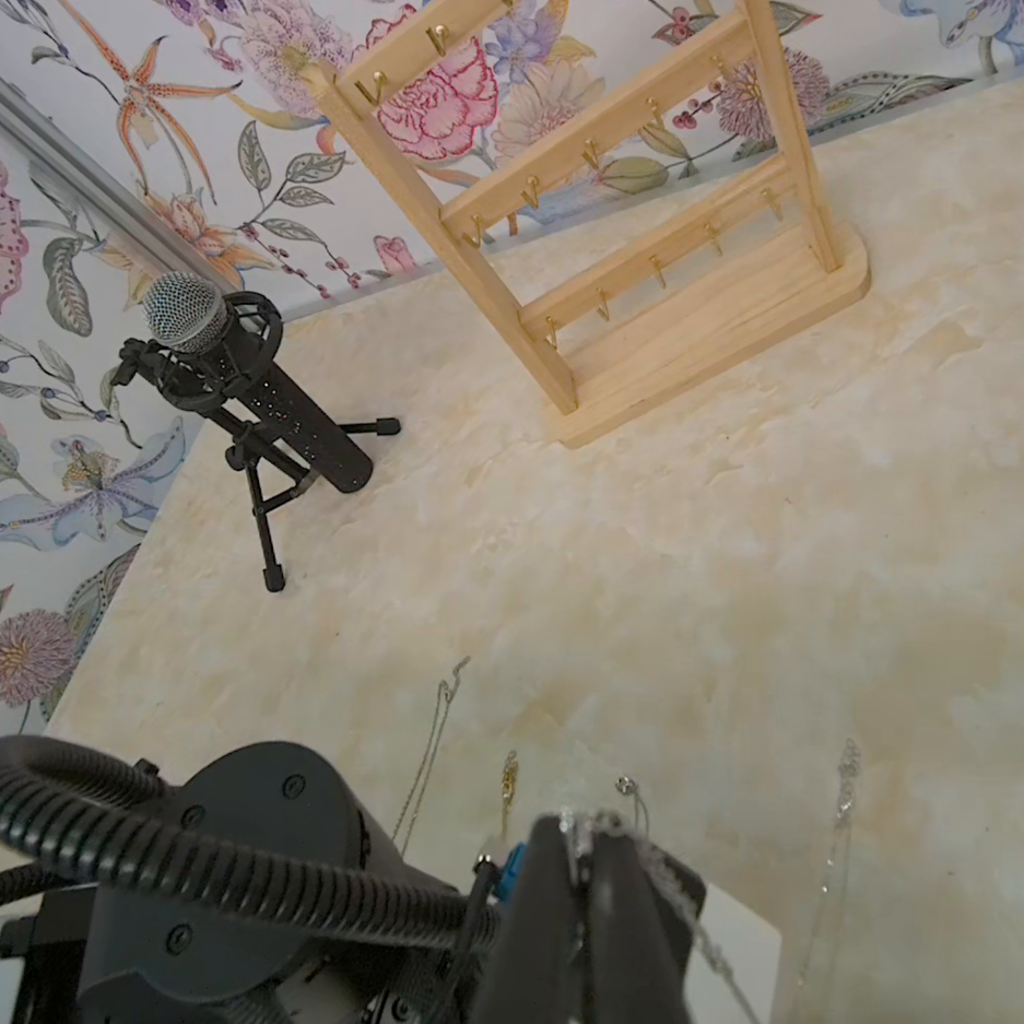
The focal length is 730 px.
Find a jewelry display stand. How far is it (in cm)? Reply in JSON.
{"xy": [771, 290], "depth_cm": 51.1}
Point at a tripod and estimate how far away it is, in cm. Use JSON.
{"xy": [218, 376], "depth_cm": 51.3}
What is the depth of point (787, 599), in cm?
40.3
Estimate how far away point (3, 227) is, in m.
0.78
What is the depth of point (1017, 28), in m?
0.53
